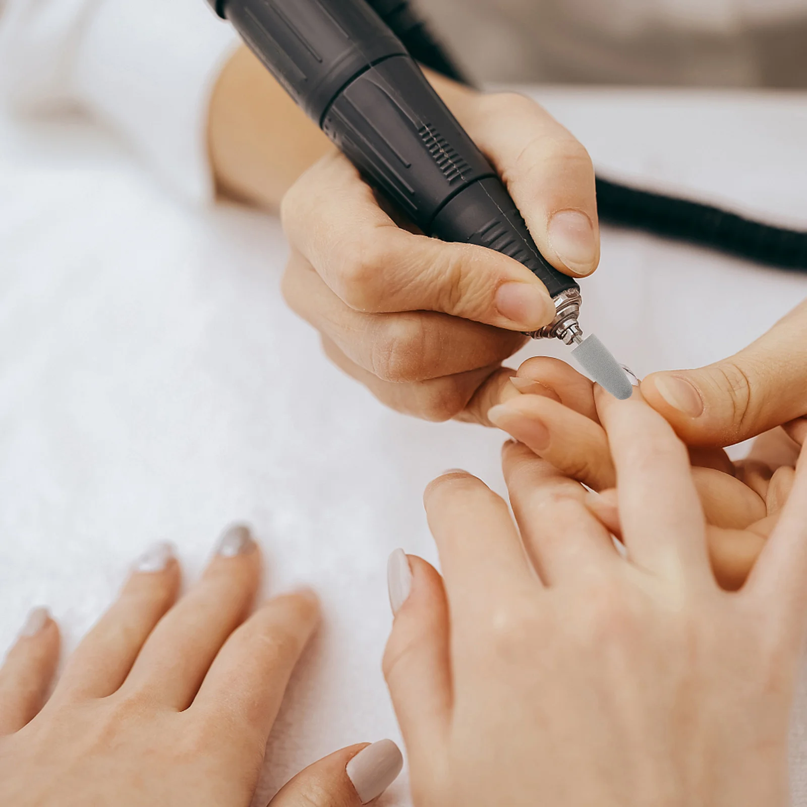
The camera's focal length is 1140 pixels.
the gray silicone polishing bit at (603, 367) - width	0.006 meters
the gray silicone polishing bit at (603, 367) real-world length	0.015 meters
